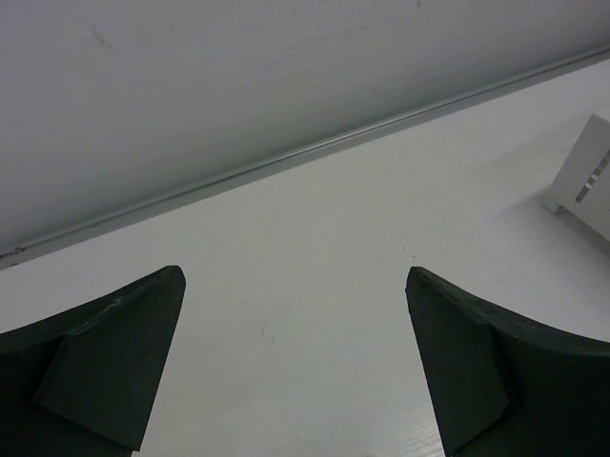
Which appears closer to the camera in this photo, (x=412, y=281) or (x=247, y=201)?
(x=412, y=281)

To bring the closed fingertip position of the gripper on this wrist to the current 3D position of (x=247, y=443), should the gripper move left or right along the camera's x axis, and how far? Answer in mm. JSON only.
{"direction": "left", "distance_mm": 48}

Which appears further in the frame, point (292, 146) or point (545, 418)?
point (292, 146)

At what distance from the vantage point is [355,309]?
39.1cm

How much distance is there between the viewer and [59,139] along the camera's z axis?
46.8 centimetres

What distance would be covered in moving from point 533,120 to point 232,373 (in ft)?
1.70

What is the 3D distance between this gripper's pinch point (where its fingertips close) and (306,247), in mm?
297

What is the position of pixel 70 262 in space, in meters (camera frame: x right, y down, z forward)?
(-0.314, 0.038, 0.487)

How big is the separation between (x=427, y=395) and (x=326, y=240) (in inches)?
7.84

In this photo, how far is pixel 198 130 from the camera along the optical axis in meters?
0.52

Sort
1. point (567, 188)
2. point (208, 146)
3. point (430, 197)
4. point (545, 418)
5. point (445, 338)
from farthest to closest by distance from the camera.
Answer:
point (208, 146) → point (430, 197) → point (567, 188) → point (445, 338) → point (545, 418)

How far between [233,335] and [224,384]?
0.162 feet

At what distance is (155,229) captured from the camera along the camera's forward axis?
50.0 centimetres

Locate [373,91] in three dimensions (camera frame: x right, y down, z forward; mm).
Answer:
(100, -215, 563)

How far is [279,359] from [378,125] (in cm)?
38.7

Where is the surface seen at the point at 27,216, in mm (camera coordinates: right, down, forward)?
(-403, -24, 529)

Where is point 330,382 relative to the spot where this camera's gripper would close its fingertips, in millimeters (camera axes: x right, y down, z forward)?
(27, 124, 201)

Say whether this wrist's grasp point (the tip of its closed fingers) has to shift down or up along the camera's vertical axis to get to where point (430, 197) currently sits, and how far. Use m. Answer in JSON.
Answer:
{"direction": "up", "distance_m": 0.061}

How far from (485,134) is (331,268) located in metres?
0.30

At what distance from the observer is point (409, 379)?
13.45 inches

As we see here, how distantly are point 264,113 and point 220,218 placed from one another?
6.50 inches

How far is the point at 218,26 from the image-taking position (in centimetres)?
43.2

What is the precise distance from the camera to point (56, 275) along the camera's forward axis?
1.564 ft

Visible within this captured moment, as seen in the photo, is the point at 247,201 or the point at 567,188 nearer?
the point at 567,188

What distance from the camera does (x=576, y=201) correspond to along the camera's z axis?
0.39m

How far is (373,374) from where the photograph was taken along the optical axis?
0.35m

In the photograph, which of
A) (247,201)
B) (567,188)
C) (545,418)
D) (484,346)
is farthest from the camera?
(247,201)
